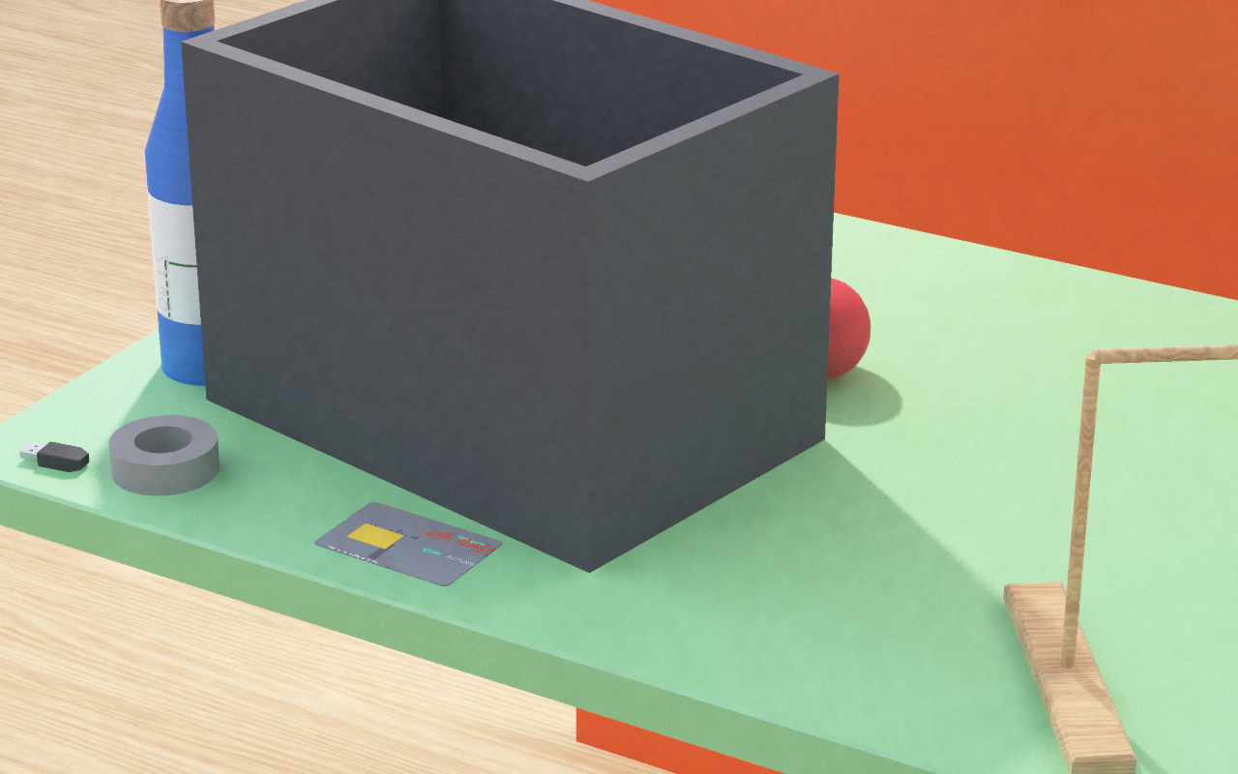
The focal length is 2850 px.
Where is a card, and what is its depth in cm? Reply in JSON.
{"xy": [408, 544], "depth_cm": 150.9}
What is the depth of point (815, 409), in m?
1.601
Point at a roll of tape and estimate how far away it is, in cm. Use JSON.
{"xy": [163, 455], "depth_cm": 155.9}
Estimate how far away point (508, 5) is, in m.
1.651
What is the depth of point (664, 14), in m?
2.095
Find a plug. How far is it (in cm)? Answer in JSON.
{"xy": [56, 456], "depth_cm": 157.9}
